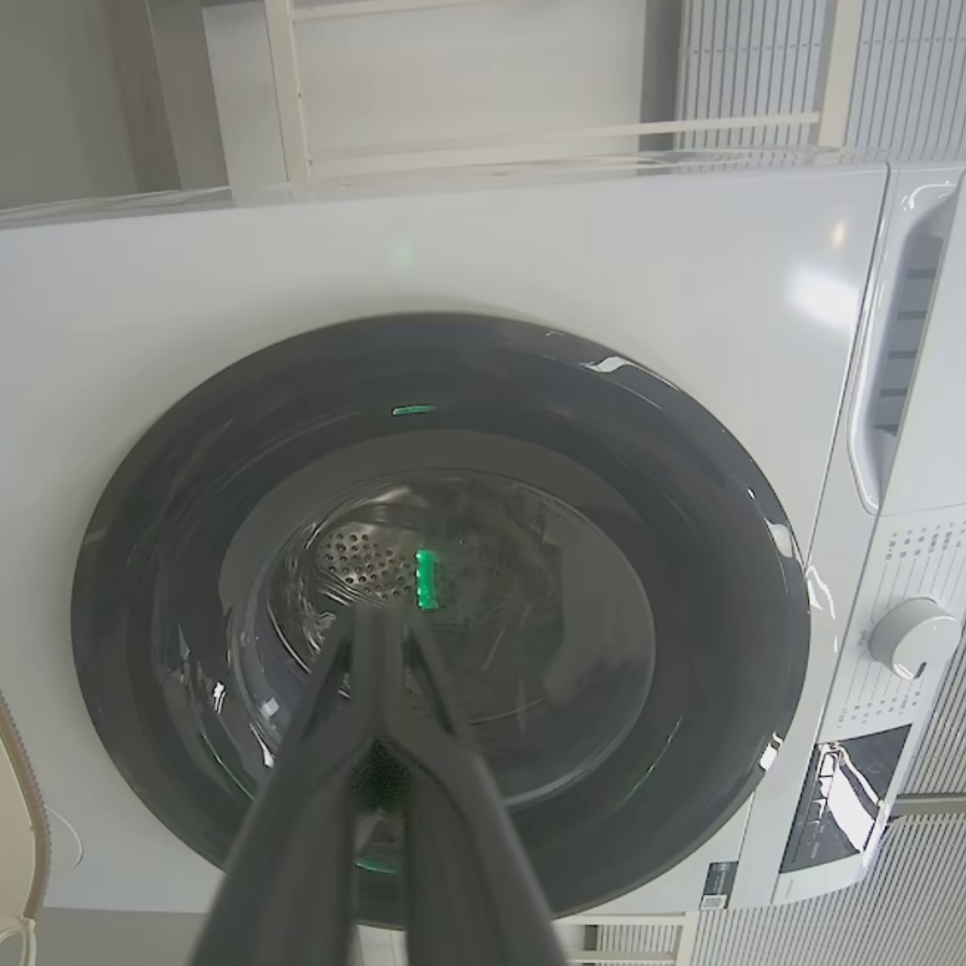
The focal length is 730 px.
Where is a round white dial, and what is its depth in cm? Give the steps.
Position in the image: (913, 634)
Edge pixels: (889, 669), (940, 607)
Apparent size = sqrt((940 - 889)^2 + (669 - 607)^2) = 80 px
Real size ≈ 5.3 cm
Distance = focal length * real size / apparent size = 730 * 5.3 / 80 = 48.4 cm
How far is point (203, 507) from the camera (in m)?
0.448
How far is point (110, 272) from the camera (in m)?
0.409
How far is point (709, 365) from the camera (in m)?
0.428
